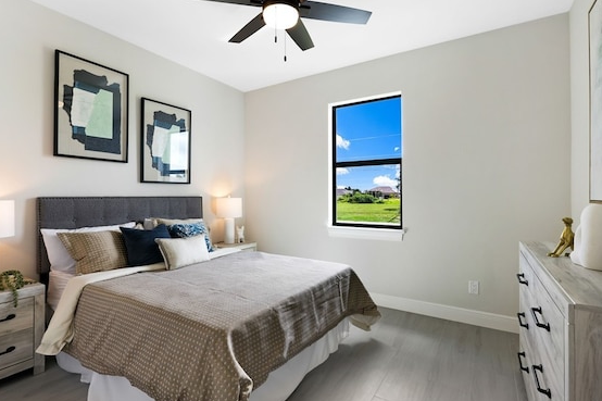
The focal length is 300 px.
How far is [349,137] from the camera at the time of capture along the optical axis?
12.2ft

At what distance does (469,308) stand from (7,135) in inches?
166

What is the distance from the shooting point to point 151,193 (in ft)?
10.7

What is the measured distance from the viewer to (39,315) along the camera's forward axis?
2119 mm

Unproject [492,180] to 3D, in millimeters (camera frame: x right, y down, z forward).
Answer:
(1781, -183, 2759)

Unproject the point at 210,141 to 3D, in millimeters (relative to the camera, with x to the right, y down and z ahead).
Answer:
(-1178, -765, 3873)

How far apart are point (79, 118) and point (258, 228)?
2406 mm

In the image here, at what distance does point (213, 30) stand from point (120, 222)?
2022mm

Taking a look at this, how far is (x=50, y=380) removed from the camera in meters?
2.03

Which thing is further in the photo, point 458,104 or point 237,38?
point 458,104

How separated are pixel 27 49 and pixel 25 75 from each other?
21cm

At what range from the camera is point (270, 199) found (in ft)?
13.7

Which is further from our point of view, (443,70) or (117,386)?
(443,70)

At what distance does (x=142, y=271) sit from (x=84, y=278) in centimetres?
38

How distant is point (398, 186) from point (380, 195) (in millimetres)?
232

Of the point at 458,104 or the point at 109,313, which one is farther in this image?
the point at 458,104

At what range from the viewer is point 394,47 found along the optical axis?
3.05 metres

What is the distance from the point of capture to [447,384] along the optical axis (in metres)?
1.99

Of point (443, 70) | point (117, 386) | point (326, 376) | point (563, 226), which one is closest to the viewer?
point (117, 386)

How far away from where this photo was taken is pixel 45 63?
2447 millimetres

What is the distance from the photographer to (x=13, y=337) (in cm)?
200

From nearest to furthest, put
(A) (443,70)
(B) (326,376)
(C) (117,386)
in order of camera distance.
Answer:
(C) (117,386) < (B) (326,376) < (A) (443,70)

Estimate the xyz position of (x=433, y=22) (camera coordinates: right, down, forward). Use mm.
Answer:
(1165, -1571, 2594)
